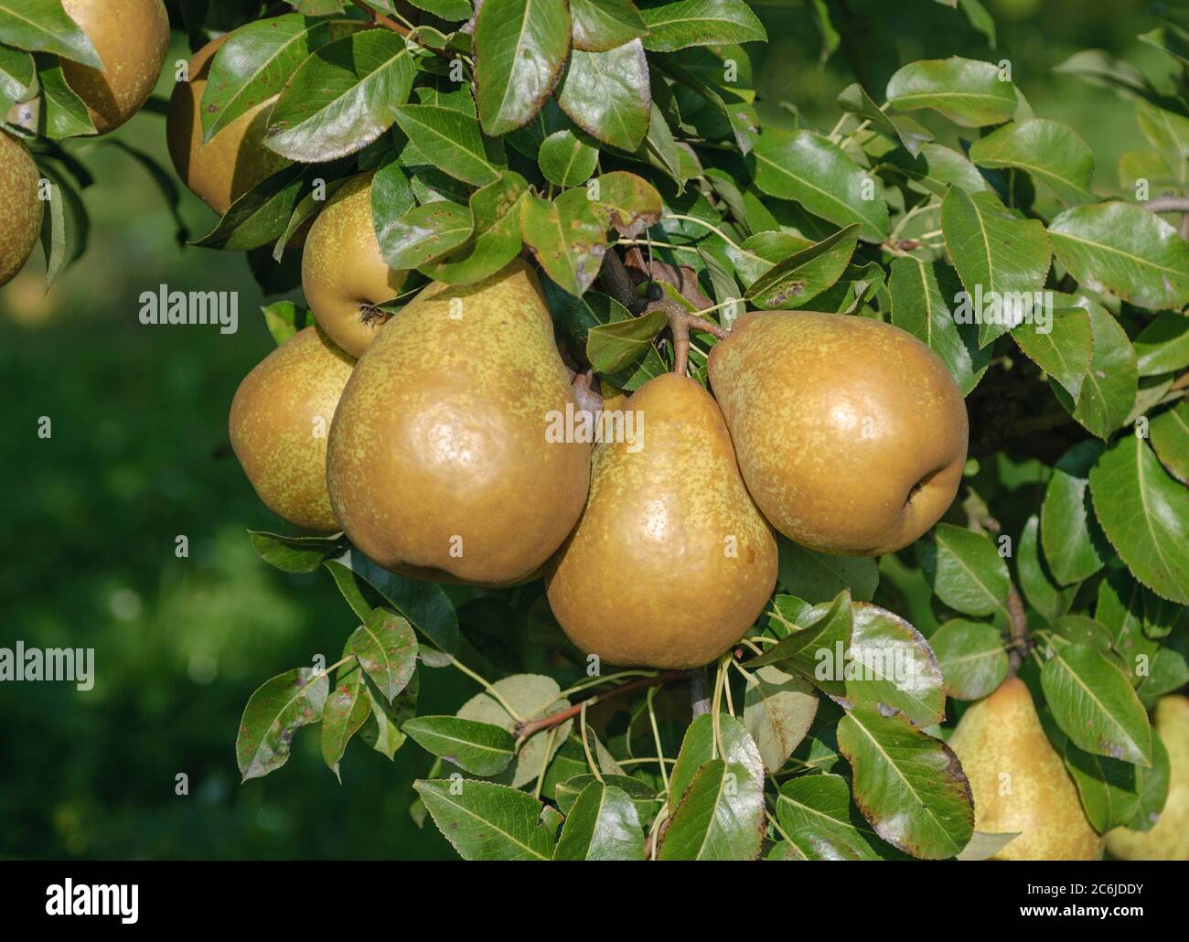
need width of the glossy green leaf at (955, 90)
A rough figure will do. Tell me briefly. 1 inch or so.
wondering how long the cluster of pear at (563, 503) is
A rough figure will do. Tell me briefly. Looks like 9 inches.
Does the width of the russet brown pear at (459, 436) exceed 1.8 inches? Reply YES or NO. YES
Measure the straight-line distance from the glossy green leaf at (955, 90) to the russet brown pear at (459, 436). A rough figure will do. Tell me briefly. approx 11 inches
Before the grasp: does the green leaf at (994, 258) fit within a 0.7 inches grip aperture? Reply YES or NO. NO
How far away does the russet brown pear at (459, 436) sit from the point where this was shot? A rough figure will do. Tell me briefly. It's about 23 inches away.
